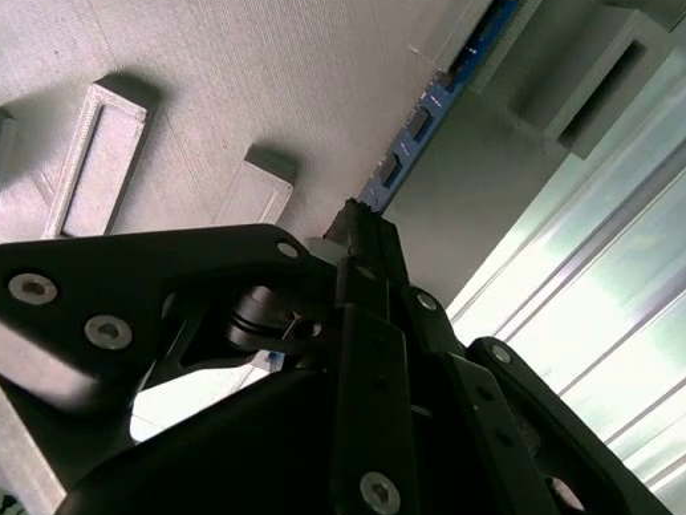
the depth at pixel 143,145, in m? 0.166 m
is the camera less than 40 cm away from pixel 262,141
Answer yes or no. Yes
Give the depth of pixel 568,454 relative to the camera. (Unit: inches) 3.9 in
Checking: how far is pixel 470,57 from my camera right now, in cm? 13.7 cm
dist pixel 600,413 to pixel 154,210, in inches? 8.0 in
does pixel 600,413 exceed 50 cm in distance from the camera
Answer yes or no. No
